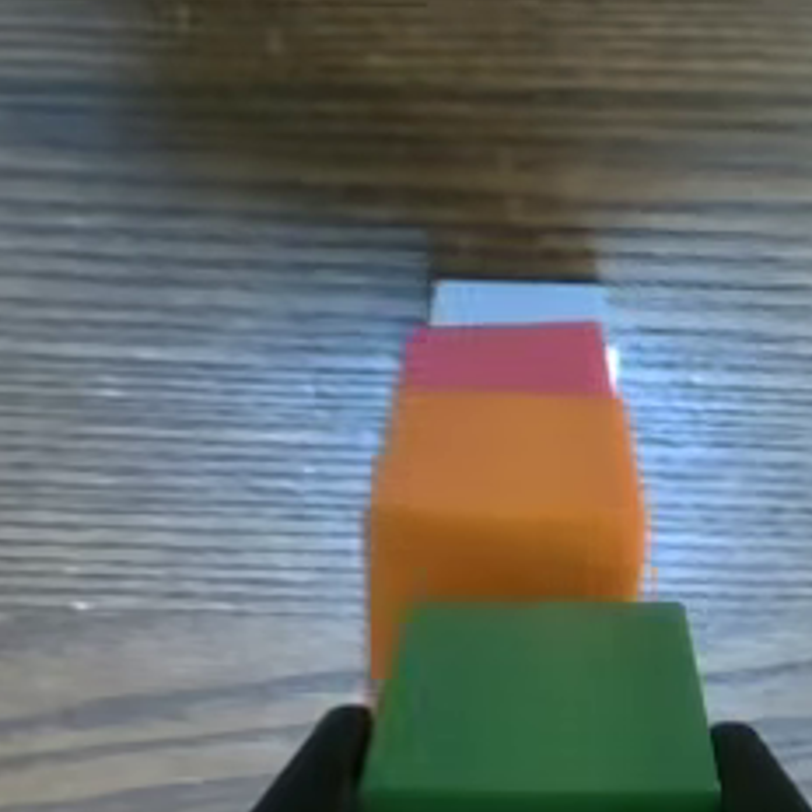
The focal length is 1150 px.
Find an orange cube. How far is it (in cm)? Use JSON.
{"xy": [509, 502], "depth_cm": 10.9}
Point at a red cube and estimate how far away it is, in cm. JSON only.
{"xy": [502, 358], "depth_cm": 13.7}
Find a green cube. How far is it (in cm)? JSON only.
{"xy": [540, 799], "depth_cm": 8.3}
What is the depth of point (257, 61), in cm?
16.0
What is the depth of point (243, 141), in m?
0.165
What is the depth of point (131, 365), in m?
0.179
